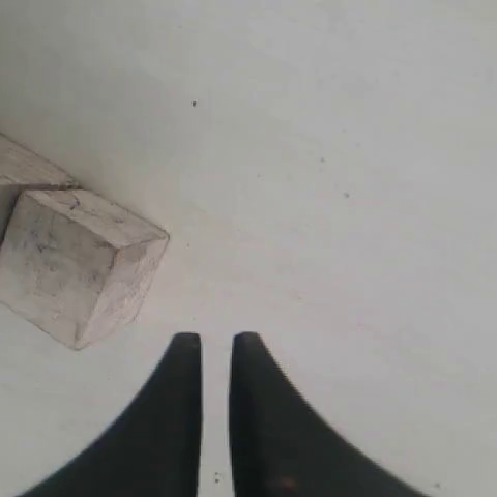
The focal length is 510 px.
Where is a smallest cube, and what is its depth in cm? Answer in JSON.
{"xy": [76, 265], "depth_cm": 16.2}
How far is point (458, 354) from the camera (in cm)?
16.3
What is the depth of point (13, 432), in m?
0.233
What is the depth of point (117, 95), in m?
0.199
